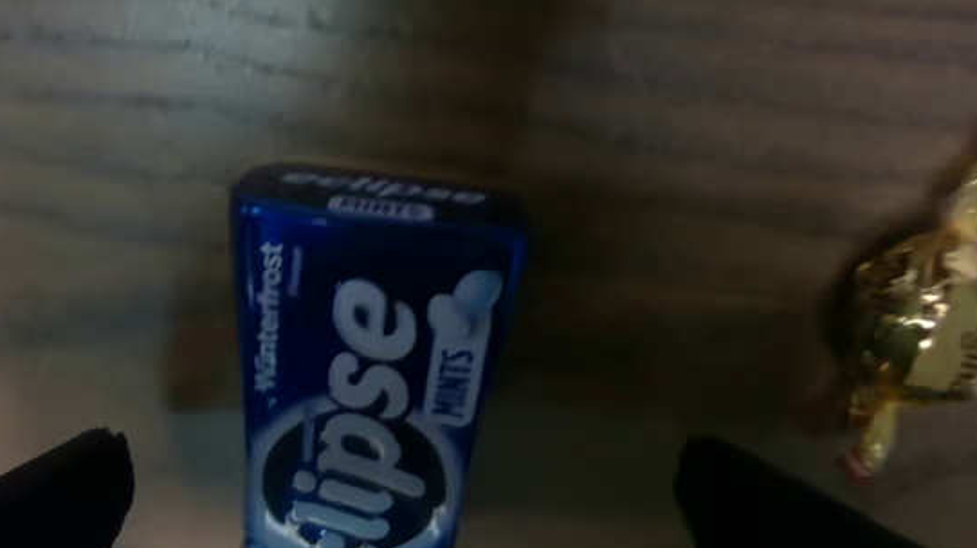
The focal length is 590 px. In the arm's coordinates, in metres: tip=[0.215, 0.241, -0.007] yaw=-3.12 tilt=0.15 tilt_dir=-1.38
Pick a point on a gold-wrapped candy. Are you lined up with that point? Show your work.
Gold-wrapped candy: pixel (918, 310)
Where the gripper would land: (411, 435)
Error right in the image: about 0.076 m
Error up in the image: about 0.026 m
Image right, in the arm's axes = (cos(yaw), sin(yaw)) = (cos(-3.12), sin(-3.12)) = (-1.000, -0.022)
Image up, in the arm's axes = (-sin(yaw), cos(yaw)) = (0.022, -1.000)
Move = error right * image right + error up * image up = 0.076 * (-1.000, -0.022) + 0.026 * (0.022, -1.000) = (-0.075, -0.028) m
New position = tip + move = (0.215, 0.241) + (-0.075, -0.028) = (0.140, 0.213) m
Length of the move = sqrt((-0.075)^2 + (-0.028)^2) = 0.080 m
Lined up (within 0.02 m)? 0.080 >= 0.02, so no
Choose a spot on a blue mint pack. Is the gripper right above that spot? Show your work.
Blue mint pack: pixel (374, 377)
Where the gripper would land: (411, 435)
Error right in the image: about -0.005 m
Error up in the image: about 0.020 m
Image right, in the arm's axes = (cos(yaw), sin(yaw)) = (cos(-3.12), sin(-3.12)) = (-1.000, -0.022)
Image up, in the arm's axes = (-sin(yaw), cos(yaw)) = (0.022, -1.000)
Move = error right * image right + error up * image up = -0.005 * (-1.000, -0.022) + 0.020 * (0.022, -1.000) = (0.005, -0.020) m
New position = tip + move = (0.215, 0.241) + (0.005, -0.020) = (0.220, 0.221) m
Length of the move = sqrt(0.005^2 + (-0.020)^2) = 0.021 m
Lined up (within 0.02 m)? 0.021 >= 0.02, so no
